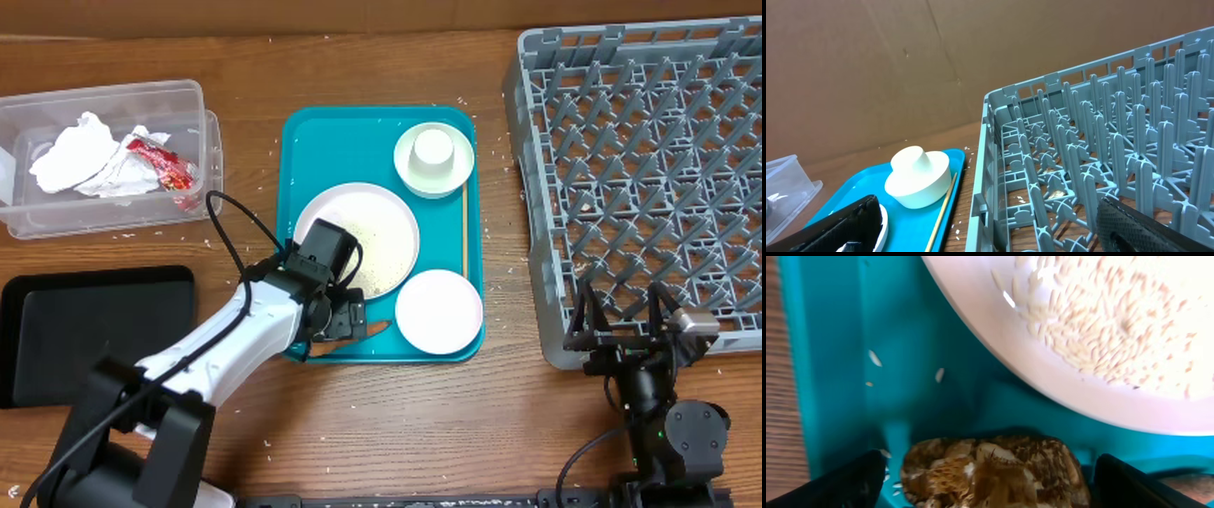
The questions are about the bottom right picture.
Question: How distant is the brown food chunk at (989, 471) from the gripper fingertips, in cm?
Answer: 1.4 centimeters

